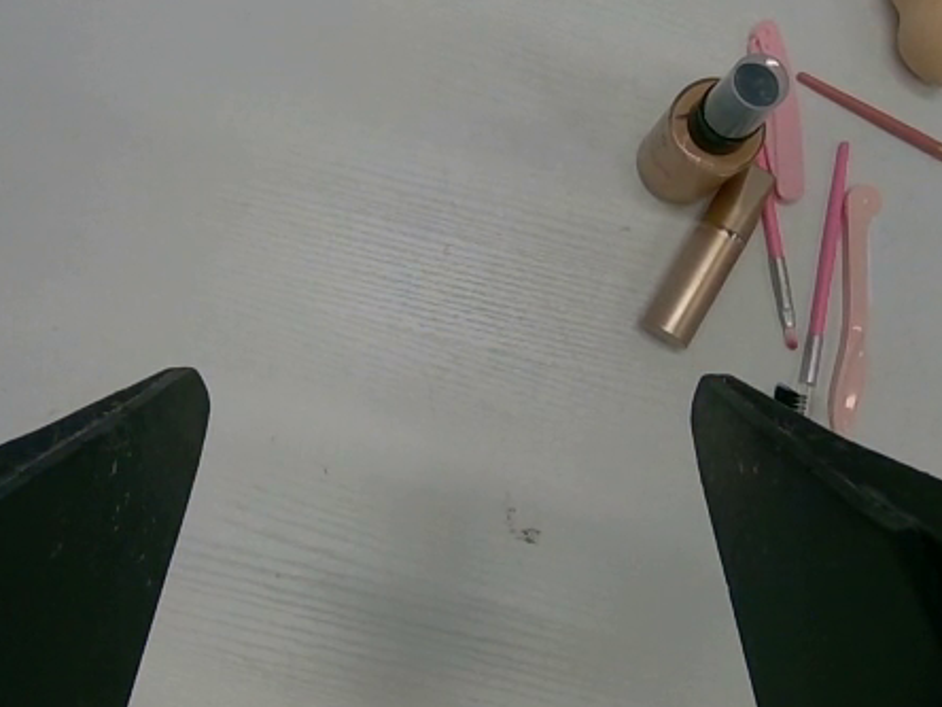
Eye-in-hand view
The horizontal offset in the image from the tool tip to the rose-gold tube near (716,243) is 9.8 cm right.
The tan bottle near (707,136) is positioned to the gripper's right.
